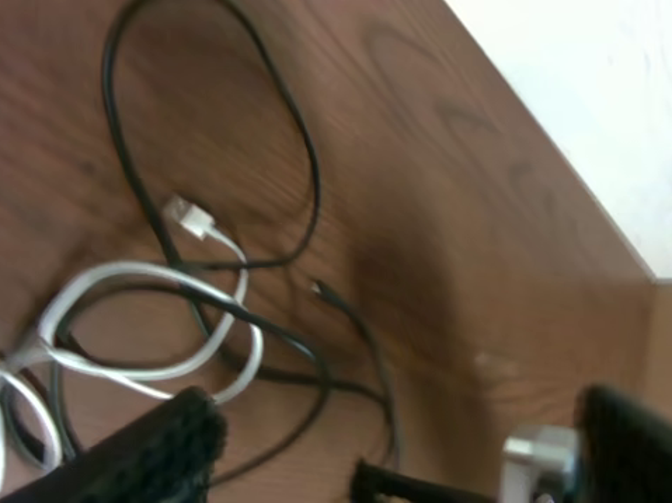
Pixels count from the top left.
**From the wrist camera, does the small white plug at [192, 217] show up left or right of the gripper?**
left

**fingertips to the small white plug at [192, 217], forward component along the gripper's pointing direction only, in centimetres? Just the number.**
17.8

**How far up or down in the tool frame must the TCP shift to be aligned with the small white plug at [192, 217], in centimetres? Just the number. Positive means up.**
-2.8

